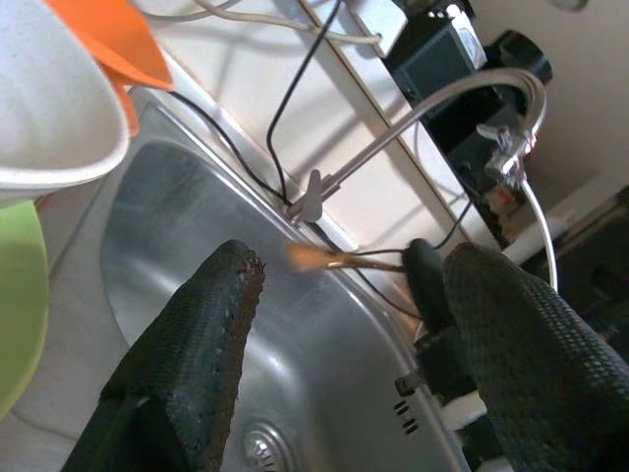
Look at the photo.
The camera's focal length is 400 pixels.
the tap seen at (432, 98) camera depth (metres) ... 0.528
straight-line distance the tap seen at (432, 98) to the spot at (398, 98) (metres) ... 0.051
the spot at (543, 326) depth (from camera) (metres) ... 0.067
the spot at (613, 216) to the spot at (29, 319) dist (metres) ... 0.679
the spot at (457, 181) depth from viewpoint (metres) ... 0.648
